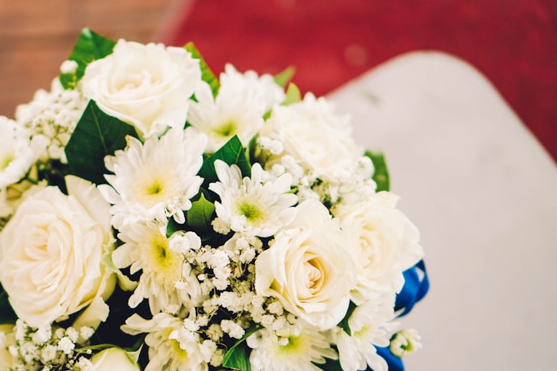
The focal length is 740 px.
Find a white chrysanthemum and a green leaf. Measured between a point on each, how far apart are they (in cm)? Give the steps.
White chrysanthemum: pixel (154, 177), depth ≈ 36.2 cm
Green leaf: pixel (95, 143), depth ≈ 37.9 cm
Gap in the image plane ≈ 3.6 cm
Depth gap = 37.9 − 36.2 = 1.7 cm
Distance = √(gap in the image plane² + depth gap²) = √(3.6² + 1.7²) = 4.0 cm
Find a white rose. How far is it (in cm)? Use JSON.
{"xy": [57, 254], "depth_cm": 36.1}
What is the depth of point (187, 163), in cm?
35.6
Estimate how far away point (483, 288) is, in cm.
52.7
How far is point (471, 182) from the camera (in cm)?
56.6
